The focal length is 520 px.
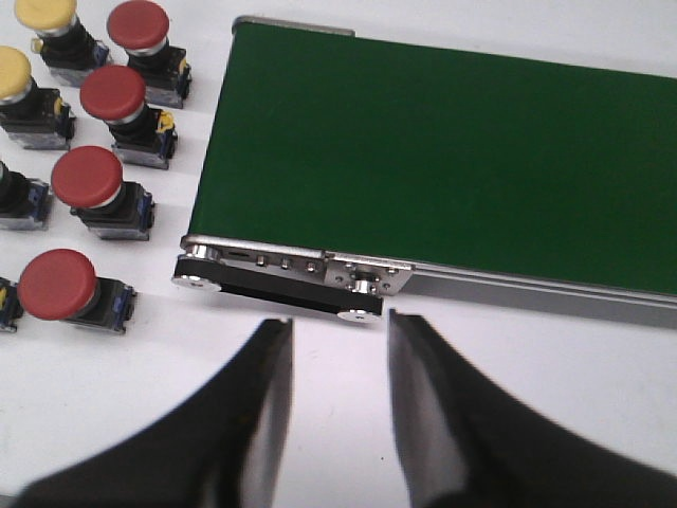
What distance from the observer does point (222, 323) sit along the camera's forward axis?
0.341 m

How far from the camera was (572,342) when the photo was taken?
0.349 m

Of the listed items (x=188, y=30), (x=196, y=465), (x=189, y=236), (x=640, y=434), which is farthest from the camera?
(x=188, y=30)

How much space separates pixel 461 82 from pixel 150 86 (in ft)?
0.698

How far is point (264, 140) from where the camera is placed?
0.310 meters

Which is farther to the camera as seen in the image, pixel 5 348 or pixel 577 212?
pixel 5 348

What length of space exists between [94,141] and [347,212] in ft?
0.674

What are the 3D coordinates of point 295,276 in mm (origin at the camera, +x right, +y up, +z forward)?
(-27, -28, 318)

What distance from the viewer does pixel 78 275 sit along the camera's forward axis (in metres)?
0.271

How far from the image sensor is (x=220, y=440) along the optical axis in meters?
0.069

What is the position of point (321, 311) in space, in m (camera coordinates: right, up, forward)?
(-0.012, -0.054, 0.347)

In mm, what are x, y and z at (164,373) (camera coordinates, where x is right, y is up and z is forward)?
(-110, -89, 328)

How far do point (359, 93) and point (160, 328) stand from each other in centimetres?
19.7

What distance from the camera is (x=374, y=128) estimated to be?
317 millimetres

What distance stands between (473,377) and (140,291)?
11.73 inches

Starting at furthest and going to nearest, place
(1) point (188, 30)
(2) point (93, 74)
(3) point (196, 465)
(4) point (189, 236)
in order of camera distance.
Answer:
1. (1) point (188, 30)
2. (2) point (93, 74)
3. (4) point (189, 236)
4. (3) point (196, 465)

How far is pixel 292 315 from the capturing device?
34.6cm

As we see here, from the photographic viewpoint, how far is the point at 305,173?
0.304m

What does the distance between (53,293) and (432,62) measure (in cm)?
25.7

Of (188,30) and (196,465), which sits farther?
(188,30)

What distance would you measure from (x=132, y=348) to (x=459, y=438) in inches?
11.77

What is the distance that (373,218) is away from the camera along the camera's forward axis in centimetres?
29.7

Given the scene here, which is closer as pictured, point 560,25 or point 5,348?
point 5,348
